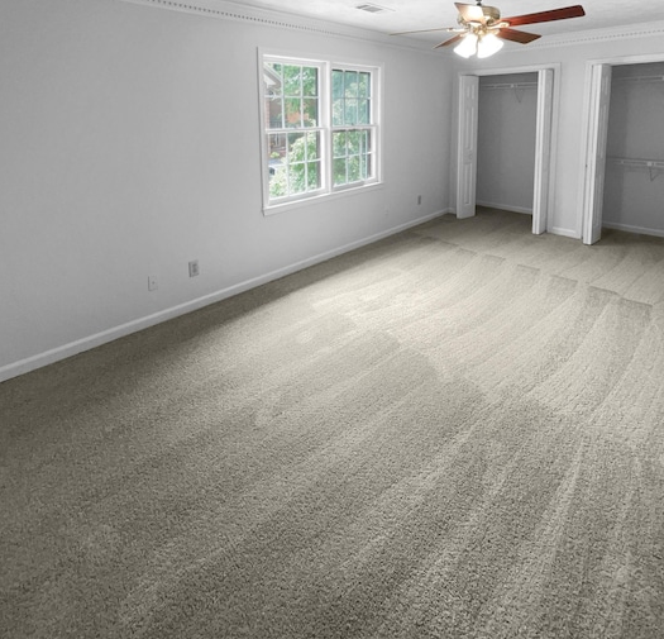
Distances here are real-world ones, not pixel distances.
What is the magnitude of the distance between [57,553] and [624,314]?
170 inches

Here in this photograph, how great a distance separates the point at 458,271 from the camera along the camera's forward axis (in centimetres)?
592

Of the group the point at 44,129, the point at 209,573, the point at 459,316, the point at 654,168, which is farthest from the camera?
the point at 654,168

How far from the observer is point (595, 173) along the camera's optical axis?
667 cm

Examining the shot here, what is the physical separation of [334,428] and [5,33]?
9.79 feet

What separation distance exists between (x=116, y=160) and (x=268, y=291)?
5.96 ft

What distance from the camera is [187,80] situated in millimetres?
4525

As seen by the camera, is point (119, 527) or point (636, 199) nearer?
point (119, 527)

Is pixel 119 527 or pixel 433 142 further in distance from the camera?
pixel 433 142

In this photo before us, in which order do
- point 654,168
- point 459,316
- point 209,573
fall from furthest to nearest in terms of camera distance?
point 654,168 → point 459,316 → point 209,573

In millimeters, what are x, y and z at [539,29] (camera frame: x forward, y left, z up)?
(6316, -2253, 3148)

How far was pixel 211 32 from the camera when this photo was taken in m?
4.62

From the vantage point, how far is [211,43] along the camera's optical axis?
183 inches

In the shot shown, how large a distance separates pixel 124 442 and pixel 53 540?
74 cm

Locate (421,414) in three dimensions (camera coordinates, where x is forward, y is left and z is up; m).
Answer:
(3.35, -0.51, -0.54)

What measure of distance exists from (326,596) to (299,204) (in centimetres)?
430

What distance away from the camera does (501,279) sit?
223 inches

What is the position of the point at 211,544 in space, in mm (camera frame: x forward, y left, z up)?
(2385, 487, -912)

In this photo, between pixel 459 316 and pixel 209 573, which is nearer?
pixel 209 573

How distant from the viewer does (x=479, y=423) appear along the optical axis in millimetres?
3249

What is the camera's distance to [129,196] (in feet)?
14.0

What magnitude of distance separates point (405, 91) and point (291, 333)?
161 inches

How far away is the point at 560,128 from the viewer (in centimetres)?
703
